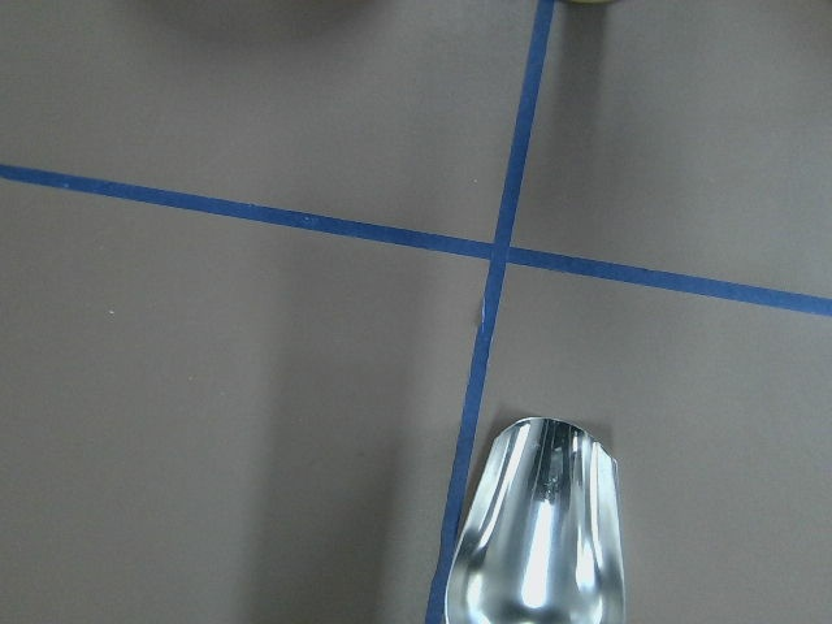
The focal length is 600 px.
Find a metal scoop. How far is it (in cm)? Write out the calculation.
Location: (538, 549)
Edge pixels: (467, 520), (618, 520)
Size in pixels = 618 − 467 = 151 px
Real size ≈ 8.6 cm
Distance = focal length × real size / size in pixels = 600 × 8.6 / 151 = 34.2 cm
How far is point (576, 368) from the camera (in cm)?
36.2
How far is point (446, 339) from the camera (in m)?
0.370
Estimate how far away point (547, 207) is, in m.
0.364
